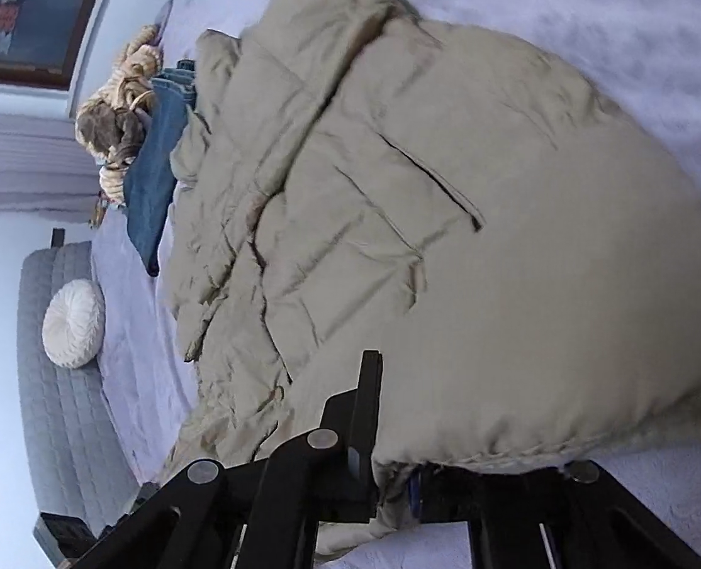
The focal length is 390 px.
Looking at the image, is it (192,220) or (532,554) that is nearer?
(532,554)

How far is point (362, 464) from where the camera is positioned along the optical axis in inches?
2.90

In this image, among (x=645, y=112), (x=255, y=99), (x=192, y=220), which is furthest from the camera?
(x=192, y=220)

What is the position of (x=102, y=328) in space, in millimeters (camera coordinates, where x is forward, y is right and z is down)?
(1261, -960, 178)

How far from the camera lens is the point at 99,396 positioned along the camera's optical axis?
1.272 m

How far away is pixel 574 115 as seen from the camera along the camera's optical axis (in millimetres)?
142

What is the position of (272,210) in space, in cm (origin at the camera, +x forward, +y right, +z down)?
(34.7, -7.2, -6.8)

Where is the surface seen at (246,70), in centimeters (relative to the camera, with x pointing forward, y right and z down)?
(34.5, -11.2, -21.7)

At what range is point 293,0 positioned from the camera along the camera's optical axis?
0.957 ft

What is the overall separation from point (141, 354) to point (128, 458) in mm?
626

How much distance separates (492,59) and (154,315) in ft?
2.588

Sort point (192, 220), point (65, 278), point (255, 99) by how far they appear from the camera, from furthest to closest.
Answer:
1. point (65, 278)
2. point (192, 220)
3. point (255, 99)

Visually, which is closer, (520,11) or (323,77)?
(520,11)

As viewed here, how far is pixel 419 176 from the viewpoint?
0.683ft

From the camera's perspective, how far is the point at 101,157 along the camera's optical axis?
36.02 inches

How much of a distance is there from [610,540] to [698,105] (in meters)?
0.177

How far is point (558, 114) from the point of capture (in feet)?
0.485

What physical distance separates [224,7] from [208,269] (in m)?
0.557

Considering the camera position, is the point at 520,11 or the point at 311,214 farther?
the point at 311,214

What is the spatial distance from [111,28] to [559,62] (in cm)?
210.2

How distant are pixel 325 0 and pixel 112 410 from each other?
1.479 m

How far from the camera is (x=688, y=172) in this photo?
114mm

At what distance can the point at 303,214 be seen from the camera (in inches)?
11.20
